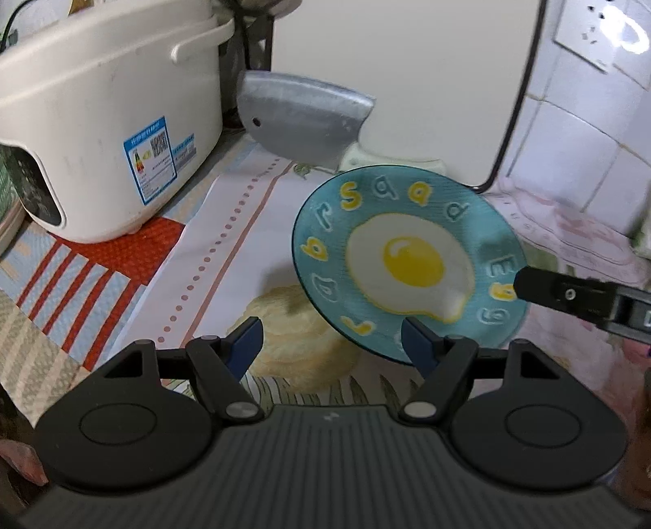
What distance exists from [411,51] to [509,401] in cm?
30.0

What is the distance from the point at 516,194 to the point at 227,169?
352 mm

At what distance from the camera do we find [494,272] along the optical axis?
237 millimetres

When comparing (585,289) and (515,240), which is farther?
(515,240)

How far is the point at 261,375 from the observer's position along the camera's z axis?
0.610 feet

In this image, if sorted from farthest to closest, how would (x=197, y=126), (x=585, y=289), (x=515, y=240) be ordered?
1. (x=197, y=126)
2. (x=515, y=240)
3. (x=585, y=289)

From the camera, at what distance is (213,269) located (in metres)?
0.234

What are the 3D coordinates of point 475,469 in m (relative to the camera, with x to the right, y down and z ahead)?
(0.027, 0.040, 0.040)

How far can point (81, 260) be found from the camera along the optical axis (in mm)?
227

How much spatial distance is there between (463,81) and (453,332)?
237 mm

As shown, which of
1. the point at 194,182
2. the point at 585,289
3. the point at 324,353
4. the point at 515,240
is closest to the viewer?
the point at 585,289

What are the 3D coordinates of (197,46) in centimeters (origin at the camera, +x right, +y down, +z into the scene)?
(-11.2, -17.4, 19.8)

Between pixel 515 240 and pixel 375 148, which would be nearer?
pixel 515 240

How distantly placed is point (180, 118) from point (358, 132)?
18.1cm

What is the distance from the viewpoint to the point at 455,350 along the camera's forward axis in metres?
0.088

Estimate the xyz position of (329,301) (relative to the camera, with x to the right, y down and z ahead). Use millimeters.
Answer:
(1, 35, 203)

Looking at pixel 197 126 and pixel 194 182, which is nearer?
pixel 197 126

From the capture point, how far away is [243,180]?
0.955ft

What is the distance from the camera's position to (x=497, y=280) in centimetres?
23.0

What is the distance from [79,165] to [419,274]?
0.921 feet

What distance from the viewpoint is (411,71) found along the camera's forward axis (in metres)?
0.257

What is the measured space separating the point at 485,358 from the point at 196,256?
22.7cm

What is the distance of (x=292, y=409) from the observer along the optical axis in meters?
0.060
